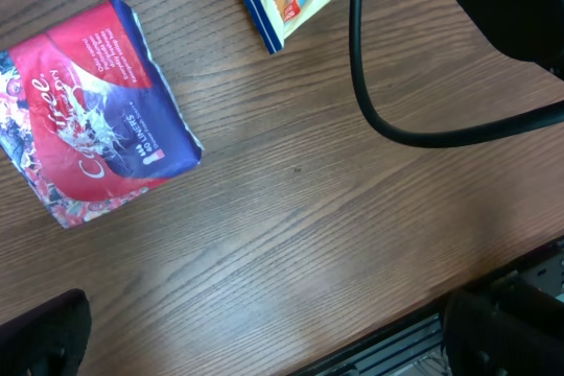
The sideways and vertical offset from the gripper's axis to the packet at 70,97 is 13.0 cm to the left and 2.7 cm up.
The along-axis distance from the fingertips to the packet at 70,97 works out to 16.3 cm.
